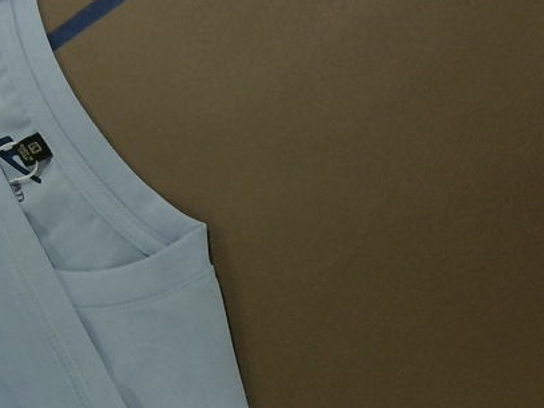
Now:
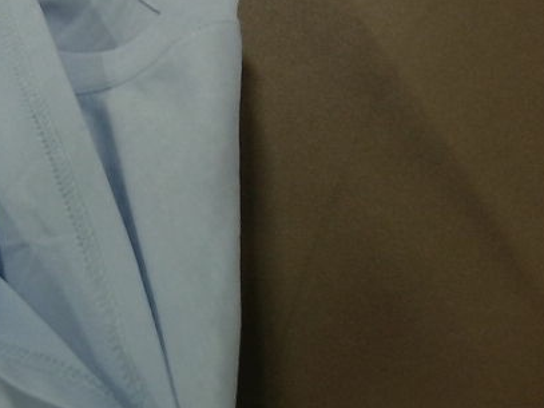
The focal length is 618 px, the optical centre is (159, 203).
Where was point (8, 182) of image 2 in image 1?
[1, 396]
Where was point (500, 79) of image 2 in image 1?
[423, 321]
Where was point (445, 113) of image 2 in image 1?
[375, 349]
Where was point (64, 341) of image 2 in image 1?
out of view
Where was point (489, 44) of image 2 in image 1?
[413, 287]
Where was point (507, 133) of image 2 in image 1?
[429, 372]
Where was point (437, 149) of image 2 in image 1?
[369, 383]
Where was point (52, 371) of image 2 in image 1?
out of view
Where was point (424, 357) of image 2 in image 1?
out of view
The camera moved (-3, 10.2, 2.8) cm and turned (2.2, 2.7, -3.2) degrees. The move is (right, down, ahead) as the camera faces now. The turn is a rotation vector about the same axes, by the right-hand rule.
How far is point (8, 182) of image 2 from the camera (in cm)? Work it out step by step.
Match in image 1: (1, 396)
Lens distortion: small
Without the rotation = (1, 396) rotated by (-2.2, -2.7, 3.2) degrees = (-44, 415)
Shift in y = 415 - 182 = 233 px
Pixels from centre = 415 - 203 = 212 px
Depth = (focal length * move down - pixels from centre * move ahead) / shift = (618 * 10.2 - 212 * 2.8) / 233 = (6303.6 - 593.6) / 233 = 5710 / 233 = 24.5 cm
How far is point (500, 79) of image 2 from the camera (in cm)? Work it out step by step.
Match in image 1: (423, 321)
Lens distortion: small
Without the rotation = (423, 321) rotated by (-2.2, -2.7, 3.2) degrees = (384, 357)
Shift in y = 357 - 79 = 278 px
Pixels from centre = 357 - 203 = 154 px
Depth = (focal length * move down - pixels from centre * move ahead) / shift = (618 * 10.2 - 154 * 2.8) / 278 = (6303.6 - 431.2) / 278 = 5872.4 / 278 = 21.1 cm
